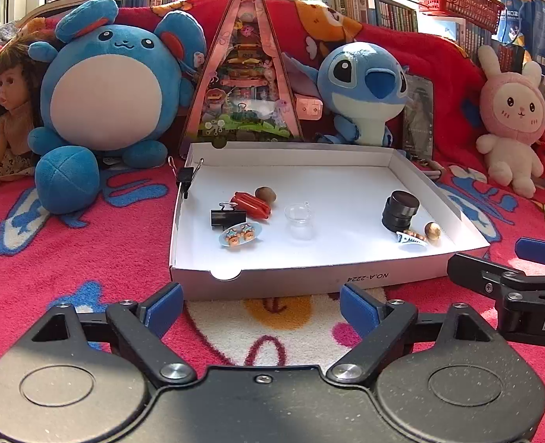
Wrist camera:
Comparing pixel (70,112) with pixel (233,355), the nearer to the camera is pixel (233,355).
The estimated distance from pixel (276,165) to pixel (50,111) is 31.1 centimeters.
The 3D distance between pixel (233,355) and pixel (145,317) comes to 9.5 centimeters.
The camera is separated from pixel (347,181) by 37.5 centimeters.
The camera sees pixel (276,165) at a depth of 39.4 centimeters.
In the real scene, pixel (70,112) and pixel (53,277) are separated by 20.2 centimeters, point to point.
In the depth comparison of pixel (50,111) and pixel (53,277), the closer one is pixel (53,277).
